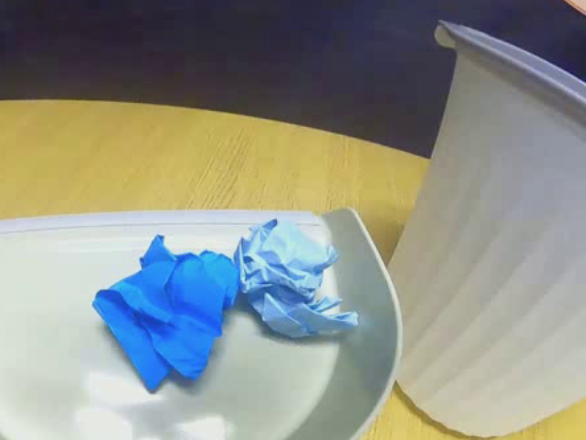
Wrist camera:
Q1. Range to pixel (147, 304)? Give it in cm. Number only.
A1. 15.7

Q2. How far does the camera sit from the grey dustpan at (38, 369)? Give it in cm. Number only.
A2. 13.6

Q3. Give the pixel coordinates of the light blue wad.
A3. (288, 278)

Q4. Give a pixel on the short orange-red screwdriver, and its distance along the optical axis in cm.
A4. not in this picture

